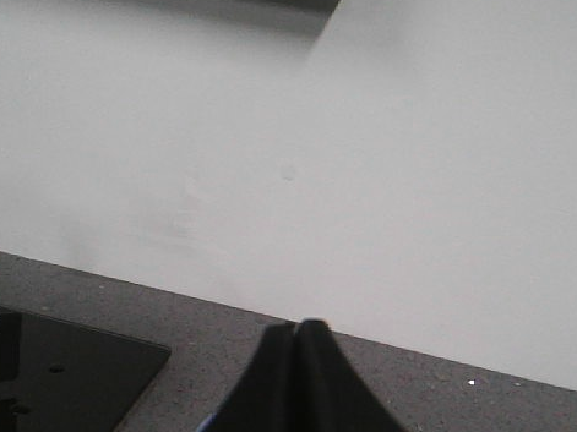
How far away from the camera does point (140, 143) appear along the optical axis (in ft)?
1.854

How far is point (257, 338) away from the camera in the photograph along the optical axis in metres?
0.534

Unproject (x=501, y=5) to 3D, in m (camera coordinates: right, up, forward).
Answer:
(0.173, 0.171, 0.482)

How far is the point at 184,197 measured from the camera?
22.62 inches

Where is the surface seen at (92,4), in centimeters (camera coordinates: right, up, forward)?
(-17.3, 18.7, 53.3)

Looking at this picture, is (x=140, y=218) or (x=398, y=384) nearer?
(x=398, y=384)

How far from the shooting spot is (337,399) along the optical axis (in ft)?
0.274

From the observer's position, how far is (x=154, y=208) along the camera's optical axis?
0.583 m

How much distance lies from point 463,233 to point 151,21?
1.107ft

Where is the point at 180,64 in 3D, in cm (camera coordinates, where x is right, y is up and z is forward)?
(-9.6, 13.6, 53.7)

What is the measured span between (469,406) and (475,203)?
6.81 inches

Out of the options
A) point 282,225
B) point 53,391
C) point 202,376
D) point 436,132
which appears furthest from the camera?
point 282,225

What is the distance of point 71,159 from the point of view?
1.907ft

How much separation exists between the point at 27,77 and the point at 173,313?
0.258 metres

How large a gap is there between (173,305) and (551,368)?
363 millimetres

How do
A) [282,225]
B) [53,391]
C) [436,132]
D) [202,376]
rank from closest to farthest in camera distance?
[53,391], [202,376], [436,132], [282,225]

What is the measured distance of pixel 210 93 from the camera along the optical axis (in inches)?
21.28

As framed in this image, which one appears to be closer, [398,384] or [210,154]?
[398,384]

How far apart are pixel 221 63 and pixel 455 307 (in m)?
0.313

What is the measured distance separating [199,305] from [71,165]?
0.182 m

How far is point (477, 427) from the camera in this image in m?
0.463

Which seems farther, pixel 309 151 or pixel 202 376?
pixel 309 151

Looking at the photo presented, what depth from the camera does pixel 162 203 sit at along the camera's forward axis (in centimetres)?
58.0
